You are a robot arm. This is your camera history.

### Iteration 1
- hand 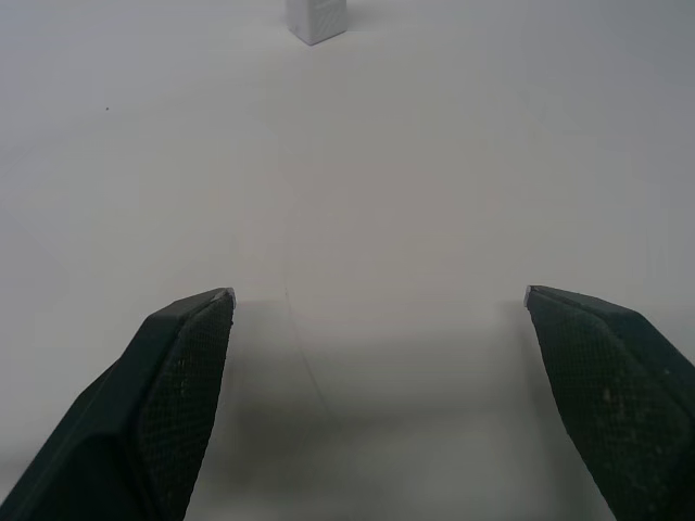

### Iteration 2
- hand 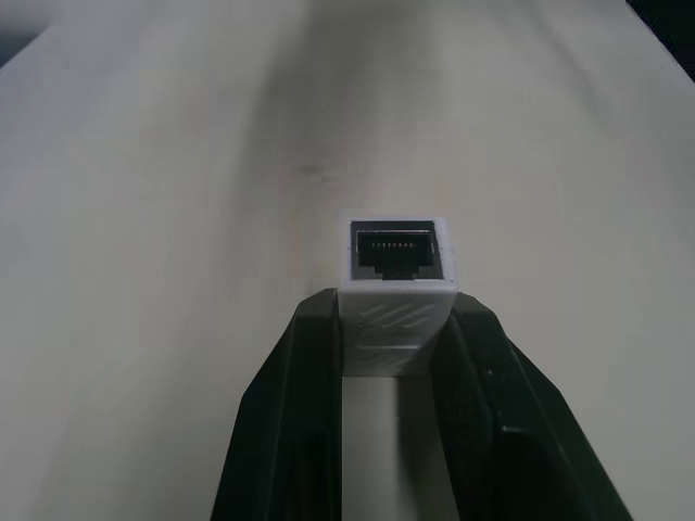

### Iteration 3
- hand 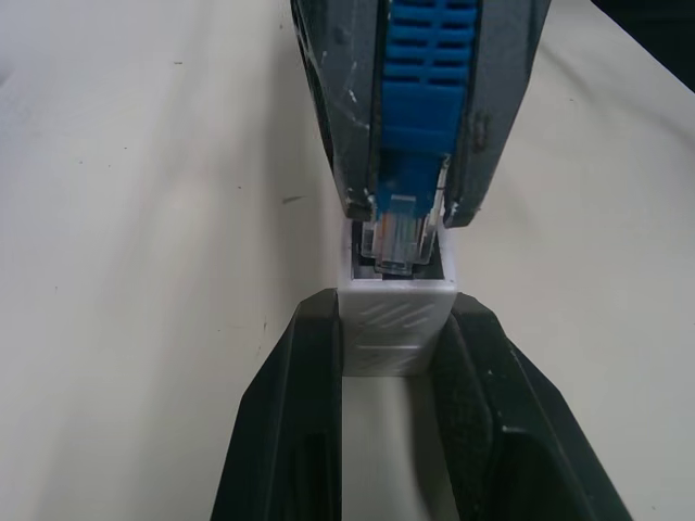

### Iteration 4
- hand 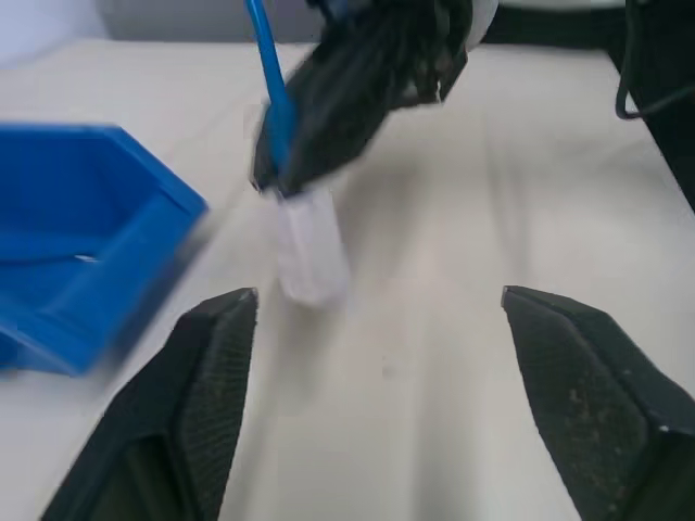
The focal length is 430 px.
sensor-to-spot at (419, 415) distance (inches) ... 7.2
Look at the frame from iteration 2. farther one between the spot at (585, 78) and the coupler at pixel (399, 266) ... spot at (585, 78)
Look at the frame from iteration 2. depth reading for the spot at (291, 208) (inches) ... 5.3
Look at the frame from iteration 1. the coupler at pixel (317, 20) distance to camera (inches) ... 7.3
